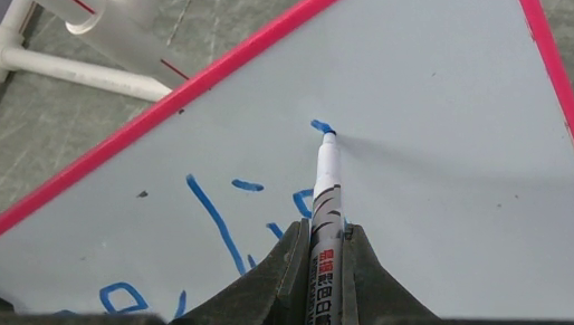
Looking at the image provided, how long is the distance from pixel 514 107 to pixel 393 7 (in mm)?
66

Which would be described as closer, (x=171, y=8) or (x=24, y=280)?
(x=24, y=280)

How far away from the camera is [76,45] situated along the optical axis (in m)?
0.64

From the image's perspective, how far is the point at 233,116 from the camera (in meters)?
0.18

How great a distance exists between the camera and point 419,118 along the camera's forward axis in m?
0.18

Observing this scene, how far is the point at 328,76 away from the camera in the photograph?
0.575 feet

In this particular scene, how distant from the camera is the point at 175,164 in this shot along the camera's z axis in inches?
7.56

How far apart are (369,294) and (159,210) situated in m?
0.13

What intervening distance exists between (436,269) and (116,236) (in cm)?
14.5

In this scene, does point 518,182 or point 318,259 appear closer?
point 318,259

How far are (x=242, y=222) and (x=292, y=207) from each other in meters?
0.02

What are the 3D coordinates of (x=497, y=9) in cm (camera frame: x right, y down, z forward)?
(7.4, -5.4, 16.3)

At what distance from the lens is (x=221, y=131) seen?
0.607 ft

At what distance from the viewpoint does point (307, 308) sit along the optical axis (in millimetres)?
107

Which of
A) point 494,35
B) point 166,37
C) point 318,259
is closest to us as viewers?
point 318,259

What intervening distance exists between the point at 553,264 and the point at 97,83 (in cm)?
49.9

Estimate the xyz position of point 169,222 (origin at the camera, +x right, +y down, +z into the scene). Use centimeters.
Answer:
(-4.8, 2.5, 20.6)

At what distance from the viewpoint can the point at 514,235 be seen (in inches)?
8.64

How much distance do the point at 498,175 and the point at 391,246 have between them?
5.7cm

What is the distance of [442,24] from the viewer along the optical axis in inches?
6.54

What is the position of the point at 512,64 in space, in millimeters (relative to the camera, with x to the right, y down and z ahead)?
(85, -37, 175)

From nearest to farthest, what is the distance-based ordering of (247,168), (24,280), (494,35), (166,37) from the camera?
(494,35) → (247,168) → (24,280) → (166,37)
